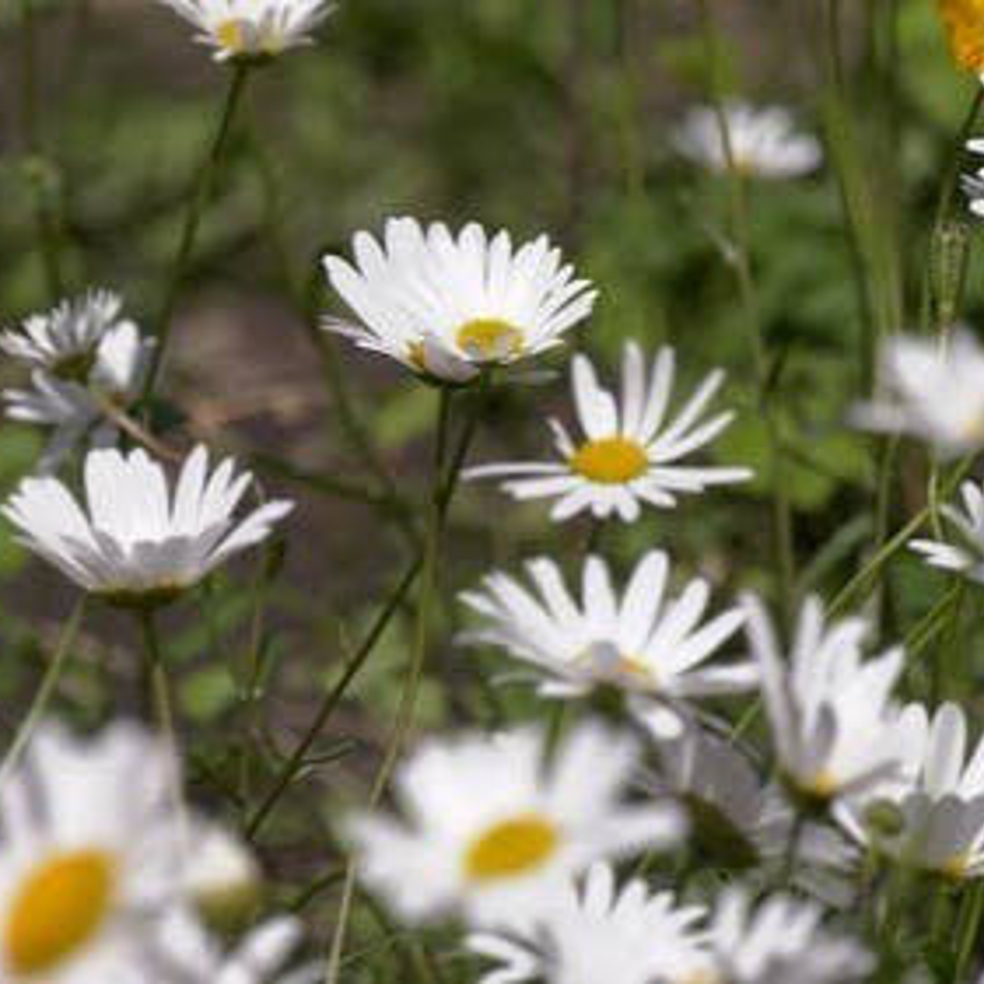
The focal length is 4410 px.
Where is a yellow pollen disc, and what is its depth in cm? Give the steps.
Pixel: (57, 912)
Edge pixels: (12, 968), (103, 852)
Size in pixels = √((103 − 12)² + (968 − 852)²) = 147 px
True size ≈ 1.6 cm
Distance = focal length × true size / size in pixels = 4410 × 1.6 / 147 = 48.0 cm
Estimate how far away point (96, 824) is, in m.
0.497
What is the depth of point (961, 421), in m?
0.567
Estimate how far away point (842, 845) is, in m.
0.633
